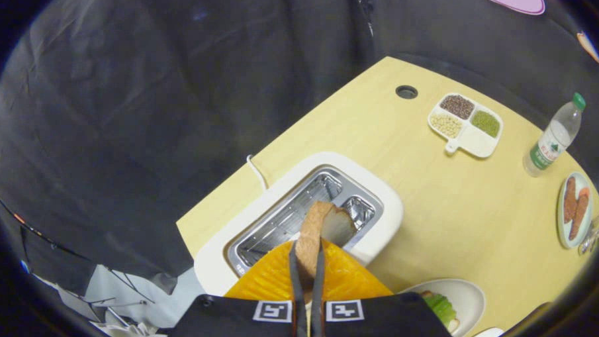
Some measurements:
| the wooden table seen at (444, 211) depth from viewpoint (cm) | 29 |
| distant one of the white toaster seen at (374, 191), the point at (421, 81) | point at (421, 81) |
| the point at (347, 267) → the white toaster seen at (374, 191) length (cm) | 9 |
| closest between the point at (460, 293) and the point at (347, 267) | point at (347, 267) |
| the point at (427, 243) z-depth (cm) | 27 |
